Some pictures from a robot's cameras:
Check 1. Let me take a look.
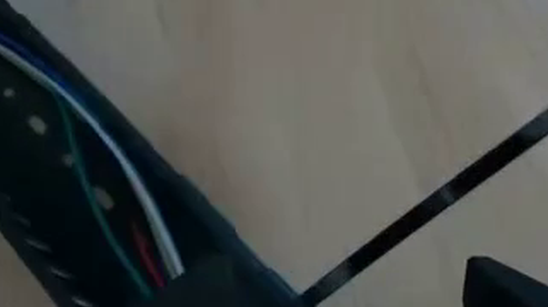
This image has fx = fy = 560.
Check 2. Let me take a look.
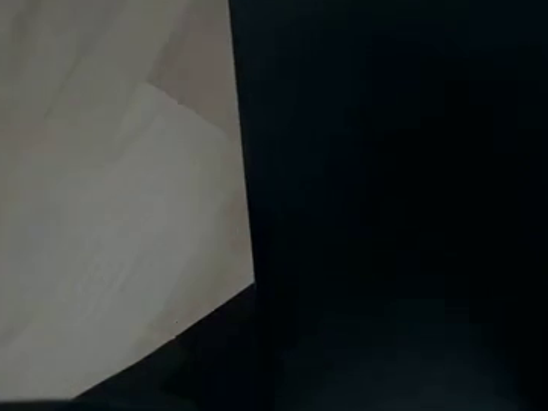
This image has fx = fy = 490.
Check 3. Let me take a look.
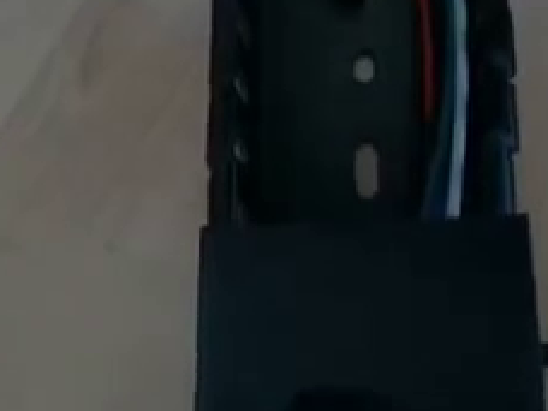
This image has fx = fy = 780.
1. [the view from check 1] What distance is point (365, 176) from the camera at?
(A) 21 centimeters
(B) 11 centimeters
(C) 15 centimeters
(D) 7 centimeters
(A)
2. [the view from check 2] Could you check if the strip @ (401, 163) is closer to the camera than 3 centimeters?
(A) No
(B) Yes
(A)
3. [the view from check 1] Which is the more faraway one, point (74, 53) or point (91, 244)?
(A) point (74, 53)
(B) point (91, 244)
(A)
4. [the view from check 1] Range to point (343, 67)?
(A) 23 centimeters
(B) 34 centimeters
(A)
